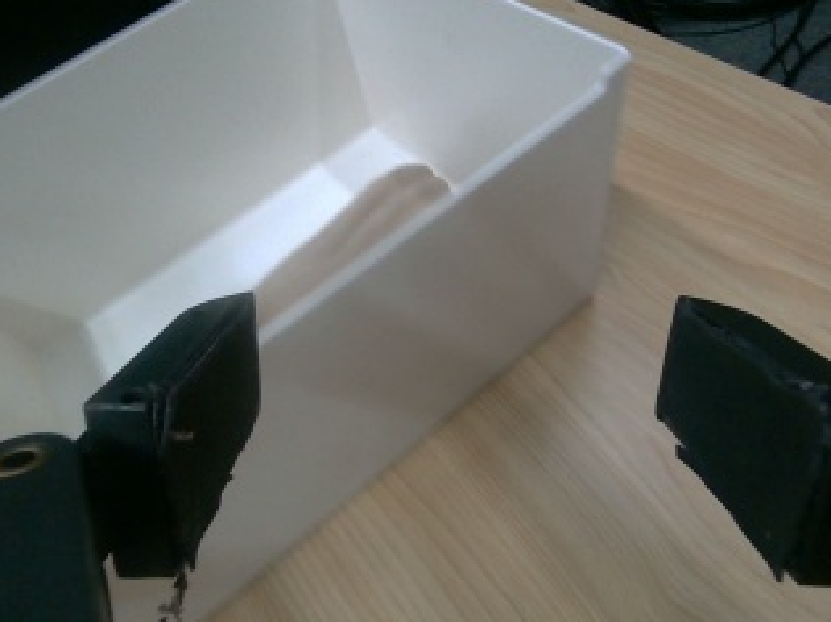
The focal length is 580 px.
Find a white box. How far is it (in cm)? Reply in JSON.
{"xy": [109, 204], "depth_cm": 33.5}
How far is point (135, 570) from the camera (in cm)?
7.1
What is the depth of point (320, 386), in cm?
20.1
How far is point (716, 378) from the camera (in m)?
0.084
